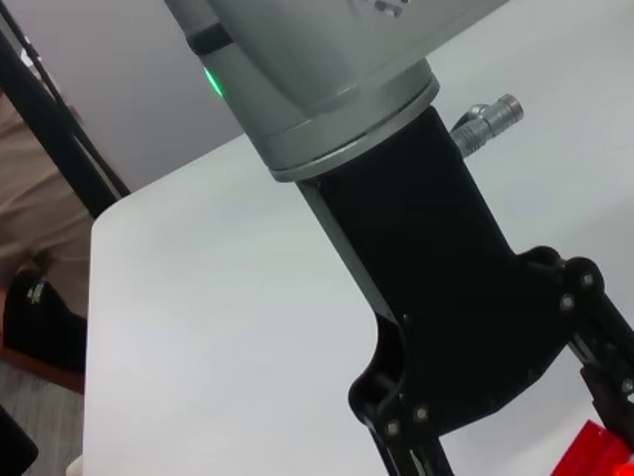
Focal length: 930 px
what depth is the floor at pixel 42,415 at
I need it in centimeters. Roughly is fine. approximately 200 cm
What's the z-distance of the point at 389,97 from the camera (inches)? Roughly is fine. approximately 9 in
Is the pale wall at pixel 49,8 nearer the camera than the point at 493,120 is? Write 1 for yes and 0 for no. 0
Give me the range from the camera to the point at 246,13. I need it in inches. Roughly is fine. approximately 8 in
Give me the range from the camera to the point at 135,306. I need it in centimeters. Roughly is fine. approximately 59 cm
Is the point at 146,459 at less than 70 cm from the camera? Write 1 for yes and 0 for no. 1
